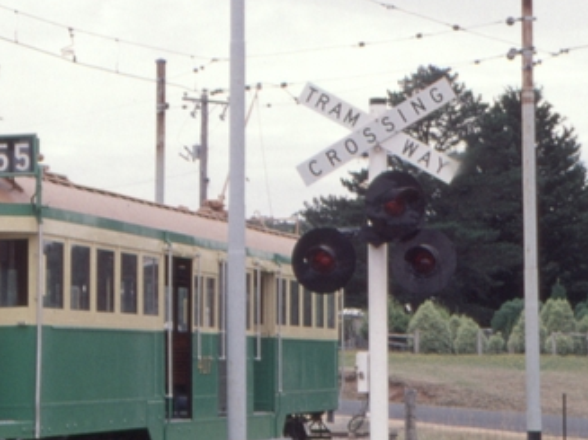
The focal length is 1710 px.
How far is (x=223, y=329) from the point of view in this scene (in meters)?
20.8

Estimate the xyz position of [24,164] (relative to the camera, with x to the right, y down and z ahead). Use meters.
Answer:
(-2.50, -0.52, 15.94)

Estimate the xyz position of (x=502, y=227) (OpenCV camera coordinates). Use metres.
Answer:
(8.77, 0.30, 71.84)

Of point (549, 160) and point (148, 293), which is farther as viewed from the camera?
point (549, 160)

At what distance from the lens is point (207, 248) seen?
20.6 metres

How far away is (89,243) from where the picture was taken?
17.1 m

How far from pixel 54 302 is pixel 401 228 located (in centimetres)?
503

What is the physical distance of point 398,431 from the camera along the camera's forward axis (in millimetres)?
30459

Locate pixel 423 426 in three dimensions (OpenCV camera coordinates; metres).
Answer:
(2.63, 4.19, 34.82)

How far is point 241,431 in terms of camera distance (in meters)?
19.0

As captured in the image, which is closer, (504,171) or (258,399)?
(258,399)

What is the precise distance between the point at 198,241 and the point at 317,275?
25.3ft

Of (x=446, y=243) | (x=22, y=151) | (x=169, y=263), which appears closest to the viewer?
(x=446, y=243)

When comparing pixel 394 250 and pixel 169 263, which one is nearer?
pixel 394 250

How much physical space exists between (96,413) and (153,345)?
5.48 feet

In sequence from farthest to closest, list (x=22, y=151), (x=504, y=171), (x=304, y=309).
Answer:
(x=504, y=171) → (x=304, y=309) → (x=22, y=151)

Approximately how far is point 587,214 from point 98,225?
5962cm

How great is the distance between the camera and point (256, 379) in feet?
73.3

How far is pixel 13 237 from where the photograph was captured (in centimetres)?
1600

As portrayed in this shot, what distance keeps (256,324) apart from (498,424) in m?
16.5

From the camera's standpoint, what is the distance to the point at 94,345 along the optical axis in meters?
17.2

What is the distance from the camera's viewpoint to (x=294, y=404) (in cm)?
2358

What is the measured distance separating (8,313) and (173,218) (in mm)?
4476
